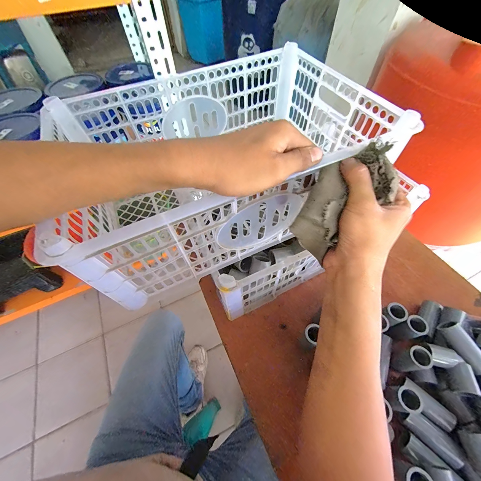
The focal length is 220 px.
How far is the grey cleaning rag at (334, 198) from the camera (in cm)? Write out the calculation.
Endpoints: (290, 231), (393, 144)
Real size ≈ 13.7 cm
Apparent size = √((393 − 290)² + (231 − 144)²) = 135 px
Distance = focal length × real size / apparent size = 220 × 13.7 / 135 = 22.3 cm
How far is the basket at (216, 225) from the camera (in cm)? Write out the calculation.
Endpoints: (34, 228), (409, 141)
Real size ≈ 58.0 cm
Apparent size = √((409 − 34)² + (228 − 141)²) = 385 px
Distance = focal length × real size / apparent size = 220 × 58.0 / 385 = 33.1 cm
